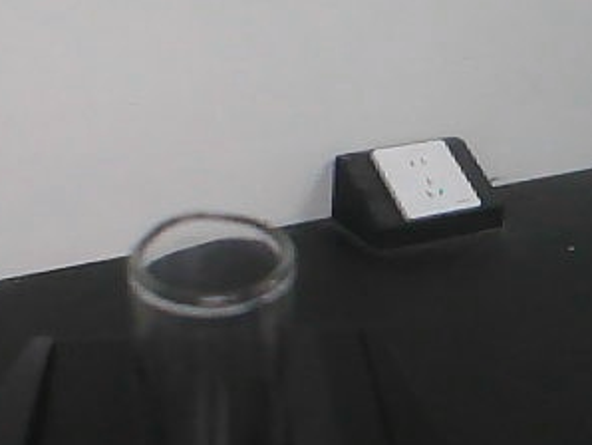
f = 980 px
[INFO] distance camera to the surface at (537, 126): 1100mm
[INFO] the surface at (279, 255) distance from viewpoint: 101mm
[INFO] closer to viewer the surface at (181, 237) vs the surface at (589, 366): The surface at (181, 237)
[INFO] depth excess of the surface at (549, 191) over the surface at (86, 247): 188mm
[INFO] the surface at (537, 126) / the surface at (86, 247) distance: 516mm
